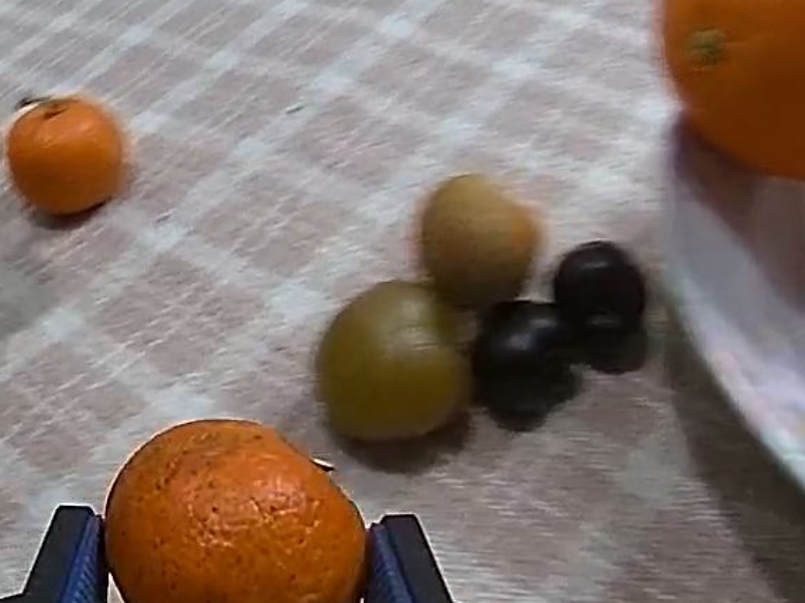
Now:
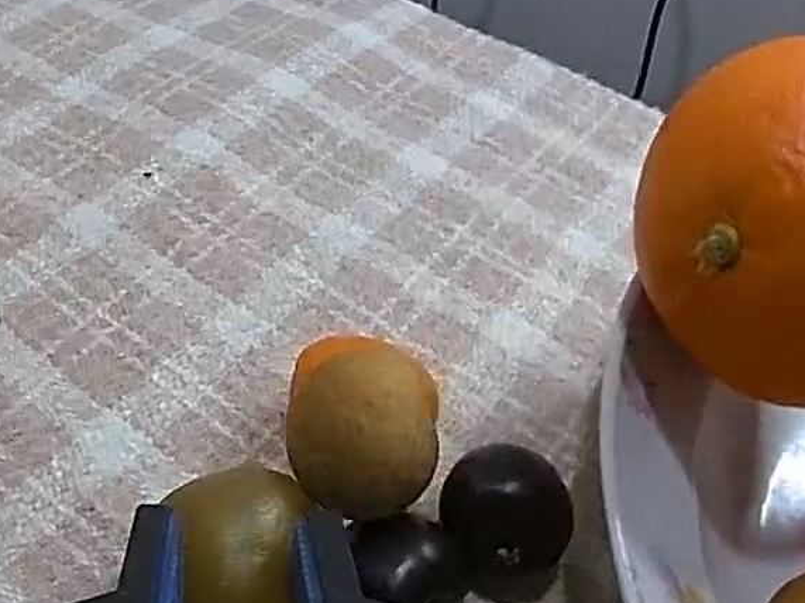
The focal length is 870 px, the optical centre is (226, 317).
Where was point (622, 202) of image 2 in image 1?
hidden
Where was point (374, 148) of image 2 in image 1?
[476, 65]
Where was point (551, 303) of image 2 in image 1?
[631, 156]
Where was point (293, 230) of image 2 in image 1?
[418, 133]
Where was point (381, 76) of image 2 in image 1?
[473, 10]
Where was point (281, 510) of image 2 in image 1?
[421, 305]
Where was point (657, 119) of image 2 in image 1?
hidden
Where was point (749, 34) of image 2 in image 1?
out of view
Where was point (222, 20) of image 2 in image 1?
out of view
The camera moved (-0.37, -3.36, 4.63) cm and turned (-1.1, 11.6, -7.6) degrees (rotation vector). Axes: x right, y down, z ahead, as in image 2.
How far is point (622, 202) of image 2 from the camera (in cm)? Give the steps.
Match in image 1: hidden, so can't triangulate
Depth ≈ 21.9 cm
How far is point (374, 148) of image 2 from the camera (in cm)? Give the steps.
Match in image 1: (476, 65)
Lens distortion: too large to triangulate
Depth ≈ 23.1 cm
